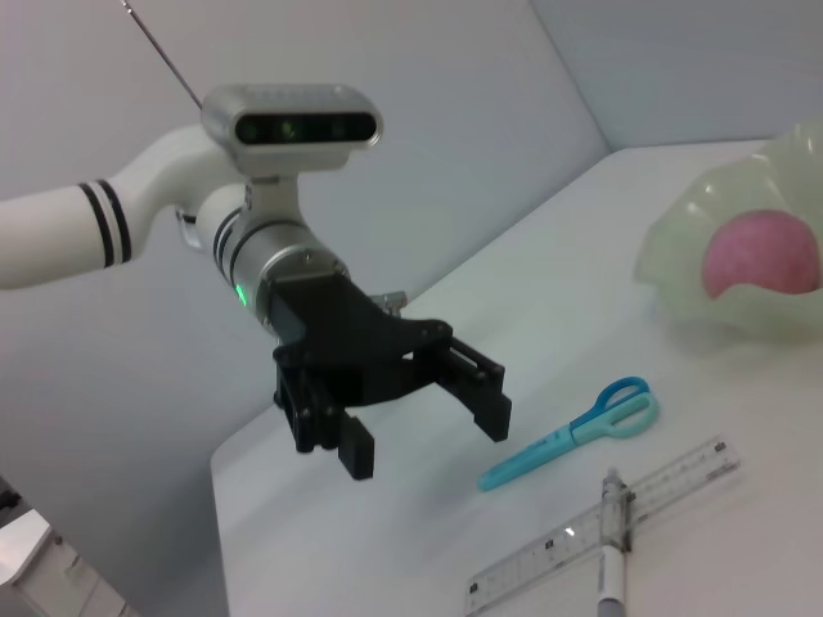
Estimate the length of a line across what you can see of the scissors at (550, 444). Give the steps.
True size ~ 12.0 cm
Endpoints: (478, 481), (652, 394)
Apparent size = sqrt((652 - 478)**2 + (481 - 394)**2) = 195 px
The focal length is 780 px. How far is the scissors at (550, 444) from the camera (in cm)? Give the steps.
Distance from the camera = focal length * true size / apparent size = 780 * 12.0 / 195 = 48.0 cm
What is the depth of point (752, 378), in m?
0.44
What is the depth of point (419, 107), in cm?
88.6
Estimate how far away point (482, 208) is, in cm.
93.0
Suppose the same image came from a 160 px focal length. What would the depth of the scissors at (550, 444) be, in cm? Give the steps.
Distance from the camera = focal length * true size / apparent size = 160 * 12.0 / 195 = 9.8 cm
